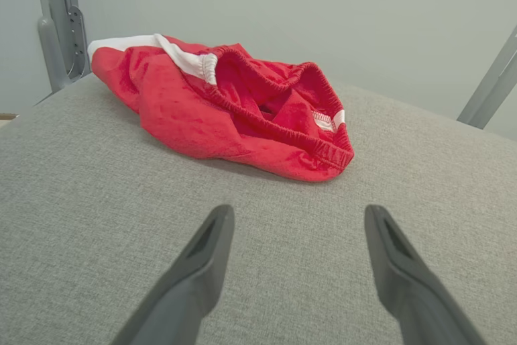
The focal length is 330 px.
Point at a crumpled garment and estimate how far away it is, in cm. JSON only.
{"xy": [236, 114], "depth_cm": 27.7}
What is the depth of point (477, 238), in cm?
28.5
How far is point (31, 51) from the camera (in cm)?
65.1
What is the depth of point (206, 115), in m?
0.27
